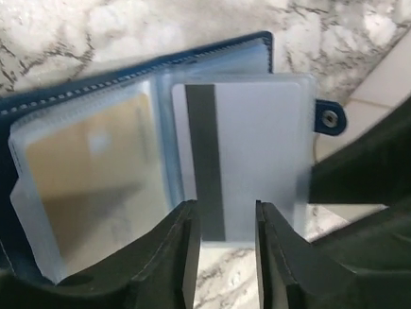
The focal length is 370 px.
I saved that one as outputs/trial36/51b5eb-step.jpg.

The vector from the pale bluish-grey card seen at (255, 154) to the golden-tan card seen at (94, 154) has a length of 0.07 meters.
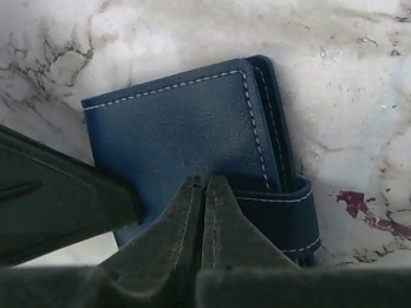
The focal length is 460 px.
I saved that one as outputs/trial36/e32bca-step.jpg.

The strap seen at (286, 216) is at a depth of 0.14 meters.
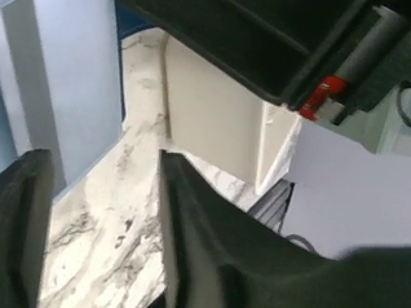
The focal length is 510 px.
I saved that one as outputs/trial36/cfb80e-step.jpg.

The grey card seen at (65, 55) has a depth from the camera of 0.17 meters.
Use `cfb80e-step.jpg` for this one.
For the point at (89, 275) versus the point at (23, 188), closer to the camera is the point at (23, 188).
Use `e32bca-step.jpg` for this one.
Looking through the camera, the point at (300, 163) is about 0.16 meters away.
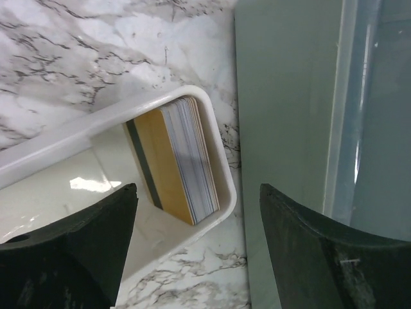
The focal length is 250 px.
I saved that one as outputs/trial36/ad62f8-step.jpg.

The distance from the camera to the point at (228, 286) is 0.31 meters.
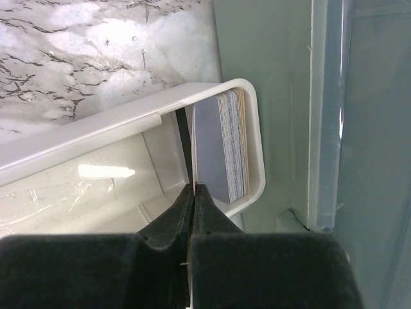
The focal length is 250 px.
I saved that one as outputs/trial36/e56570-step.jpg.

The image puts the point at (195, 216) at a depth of 0.09 meters.
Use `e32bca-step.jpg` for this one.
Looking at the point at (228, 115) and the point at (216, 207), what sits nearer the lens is the point at (216, 207).
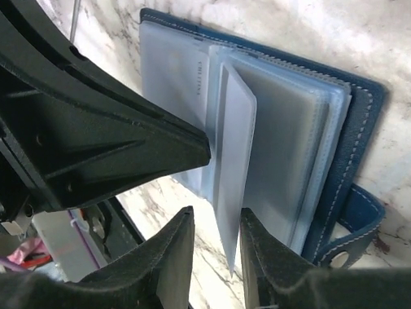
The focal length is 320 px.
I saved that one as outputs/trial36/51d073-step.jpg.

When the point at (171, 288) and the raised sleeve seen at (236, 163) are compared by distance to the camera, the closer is the point at (171, 288).
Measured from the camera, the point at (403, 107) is 0.11 meters away.
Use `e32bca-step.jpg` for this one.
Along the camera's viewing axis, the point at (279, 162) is 0.15 meters out.
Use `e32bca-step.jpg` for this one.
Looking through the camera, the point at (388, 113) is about 0.14 meters away.
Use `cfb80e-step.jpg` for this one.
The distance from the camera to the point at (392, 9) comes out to 0.17 meters.
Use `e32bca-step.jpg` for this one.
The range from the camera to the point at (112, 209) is 0.17 meters.
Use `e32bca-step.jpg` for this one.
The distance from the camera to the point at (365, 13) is 0.13 meters.
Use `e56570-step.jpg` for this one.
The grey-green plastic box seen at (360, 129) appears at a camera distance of 0.13 meters.
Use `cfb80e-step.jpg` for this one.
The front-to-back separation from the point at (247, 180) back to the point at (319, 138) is 0.50 meters.
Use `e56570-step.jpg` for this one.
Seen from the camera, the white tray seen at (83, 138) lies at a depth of 0.12 meters.
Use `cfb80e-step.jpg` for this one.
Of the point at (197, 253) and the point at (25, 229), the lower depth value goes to the point at (197, 253).
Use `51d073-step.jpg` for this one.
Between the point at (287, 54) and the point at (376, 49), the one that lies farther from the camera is the point at (287, 54).
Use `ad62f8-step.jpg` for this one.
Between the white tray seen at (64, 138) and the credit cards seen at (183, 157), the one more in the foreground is the white tray.
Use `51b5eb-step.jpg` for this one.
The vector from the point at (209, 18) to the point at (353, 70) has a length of 0.17 meters.
